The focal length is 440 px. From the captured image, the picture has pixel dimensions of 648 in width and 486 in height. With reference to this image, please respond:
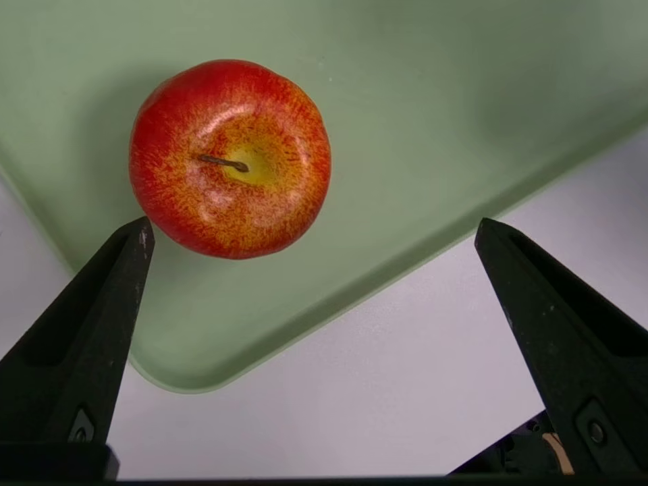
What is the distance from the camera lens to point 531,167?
26.3cm

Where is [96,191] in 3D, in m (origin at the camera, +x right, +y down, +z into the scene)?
(-0.108, -0.025, 0.197)

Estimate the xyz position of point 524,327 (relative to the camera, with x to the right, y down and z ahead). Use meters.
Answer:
(0.047, 0.020, 0.106)

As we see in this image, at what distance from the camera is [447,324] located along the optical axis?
0.873 ft

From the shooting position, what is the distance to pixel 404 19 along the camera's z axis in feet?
0.749

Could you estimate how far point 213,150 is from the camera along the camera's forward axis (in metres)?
0.146

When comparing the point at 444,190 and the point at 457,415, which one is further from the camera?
the point at 457,415

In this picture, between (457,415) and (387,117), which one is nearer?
(387,117)

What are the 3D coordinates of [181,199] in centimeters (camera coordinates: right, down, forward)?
(-4.9, -1.5, 14.5)

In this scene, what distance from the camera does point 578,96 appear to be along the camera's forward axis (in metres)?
0.265

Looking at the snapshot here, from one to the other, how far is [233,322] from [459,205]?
0.142 m

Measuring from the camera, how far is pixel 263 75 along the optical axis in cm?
15.1

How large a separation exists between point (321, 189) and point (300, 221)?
1.4cm

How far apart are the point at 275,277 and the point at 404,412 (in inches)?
4.69

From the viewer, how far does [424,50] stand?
234 millimetres

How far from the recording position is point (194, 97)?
141 millimetres

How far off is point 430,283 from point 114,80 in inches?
7.76

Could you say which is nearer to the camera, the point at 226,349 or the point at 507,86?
the point at 226,349

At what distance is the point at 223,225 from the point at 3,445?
0.102 meters

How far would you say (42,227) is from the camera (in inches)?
7.65

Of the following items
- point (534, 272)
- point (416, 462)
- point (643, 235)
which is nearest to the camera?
point (534, 272)

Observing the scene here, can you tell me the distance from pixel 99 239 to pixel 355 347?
149 millimetres

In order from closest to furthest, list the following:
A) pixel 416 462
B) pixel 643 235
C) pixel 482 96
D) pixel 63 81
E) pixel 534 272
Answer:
1. pixel 534 272
2. pixel 63 81
3. pixel 482 96
4. pixel 416 462
5. pixel 643 235
